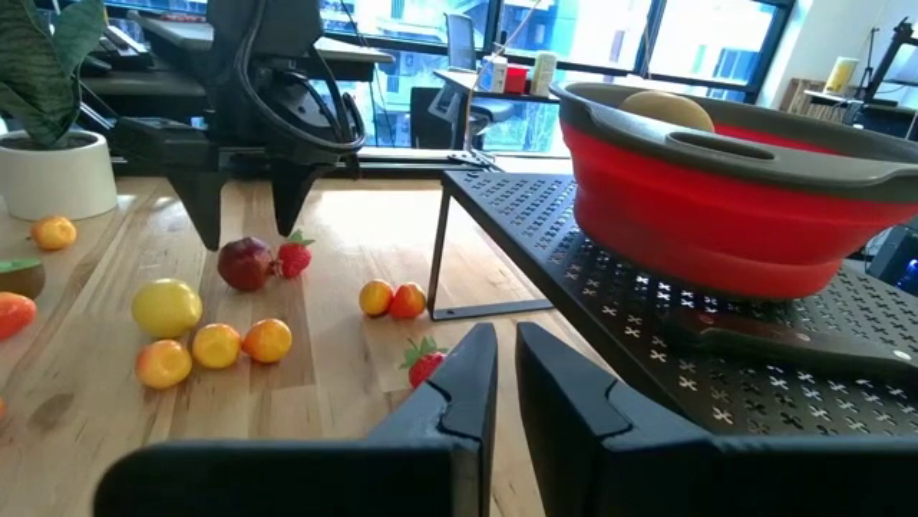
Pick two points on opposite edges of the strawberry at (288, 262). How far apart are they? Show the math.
Actual size: about 4.1 cm
Edges: (280, 276), (304, 240)
Apparent size = sqrt((304 - 280)^2 + (276 - 240)^2) = 43 px
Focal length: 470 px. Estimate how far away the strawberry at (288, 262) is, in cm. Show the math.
Distance = focal length * actual size / apparent size = 470 * 4.1 / 43 = 44.8 cm
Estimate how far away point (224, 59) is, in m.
0.328
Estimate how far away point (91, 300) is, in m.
0.376
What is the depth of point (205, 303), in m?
0.394
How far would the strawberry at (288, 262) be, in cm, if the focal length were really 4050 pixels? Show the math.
Distance = focal length * actual size / apparent size = 4050 * 4.1 / 43 = 386.2 cm
